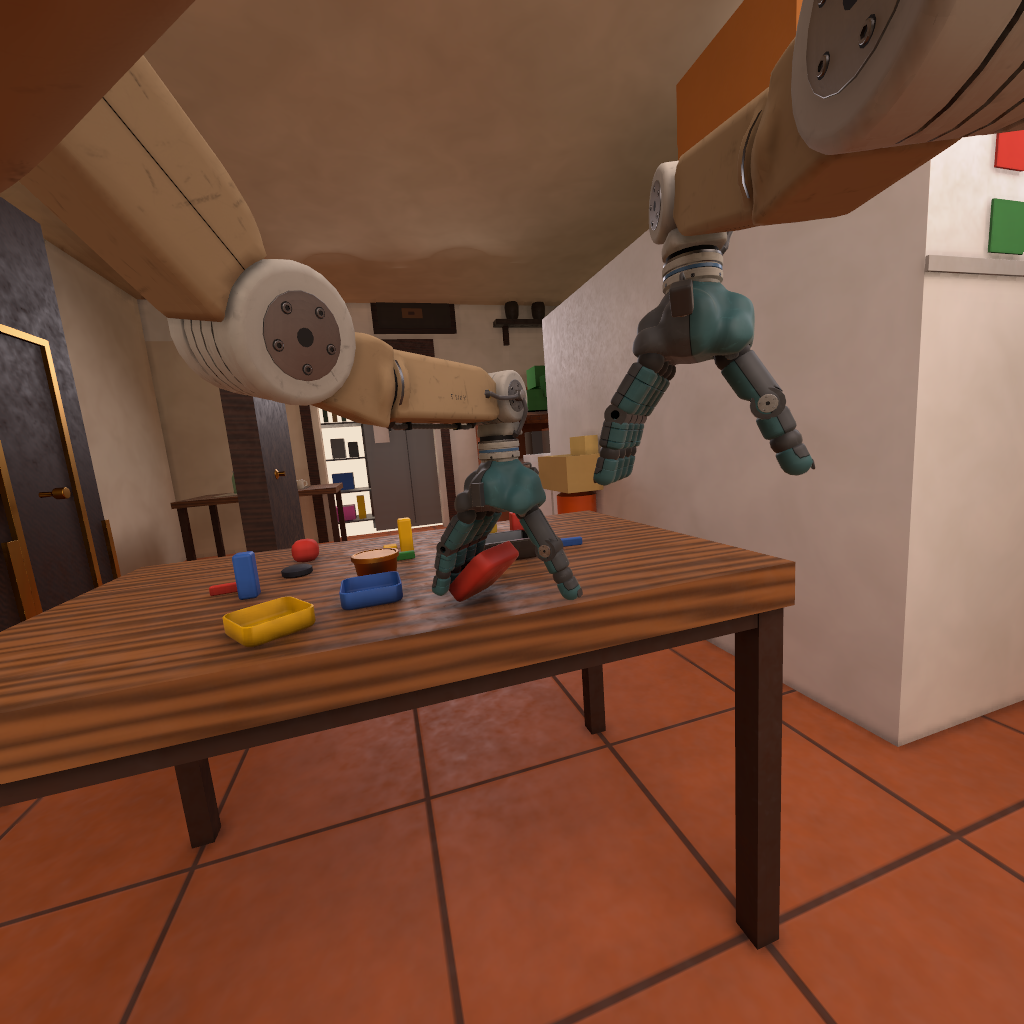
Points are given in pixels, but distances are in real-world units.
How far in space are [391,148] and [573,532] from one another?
10.016 ft

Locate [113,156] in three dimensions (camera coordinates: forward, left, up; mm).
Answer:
(215, 196, 175)

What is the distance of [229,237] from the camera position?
0.26 metres

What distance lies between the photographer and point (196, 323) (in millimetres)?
295

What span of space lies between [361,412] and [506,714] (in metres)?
1.60

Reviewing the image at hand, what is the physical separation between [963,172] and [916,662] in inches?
55.33

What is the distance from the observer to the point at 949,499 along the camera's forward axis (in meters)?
1.32

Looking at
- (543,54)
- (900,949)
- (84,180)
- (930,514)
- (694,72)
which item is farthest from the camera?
(543,54)

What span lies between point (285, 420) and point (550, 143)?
98.07 inches

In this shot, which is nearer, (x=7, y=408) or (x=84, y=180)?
(x=84, y=180)

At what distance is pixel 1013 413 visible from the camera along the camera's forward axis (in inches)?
53.62

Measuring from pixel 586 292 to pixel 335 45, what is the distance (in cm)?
176.8

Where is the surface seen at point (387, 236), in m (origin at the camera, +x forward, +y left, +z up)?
(3.925, 1.121, 2.480)

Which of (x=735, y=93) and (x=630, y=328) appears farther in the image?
(x=630, y=328)

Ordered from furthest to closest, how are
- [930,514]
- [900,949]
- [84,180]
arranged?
[930,514], [900,949], [84,180]

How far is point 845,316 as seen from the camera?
139.0cm

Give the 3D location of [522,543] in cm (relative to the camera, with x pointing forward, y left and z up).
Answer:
(92.7, -2.2, -6.7)

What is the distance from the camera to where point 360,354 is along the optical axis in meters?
0.38

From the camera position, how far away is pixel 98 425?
3.93m

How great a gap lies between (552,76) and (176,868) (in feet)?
12.10

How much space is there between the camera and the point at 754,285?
1.70 meters

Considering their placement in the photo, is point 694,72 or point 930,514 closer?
point 930,514

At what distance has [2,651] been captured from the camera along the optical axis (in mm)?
642
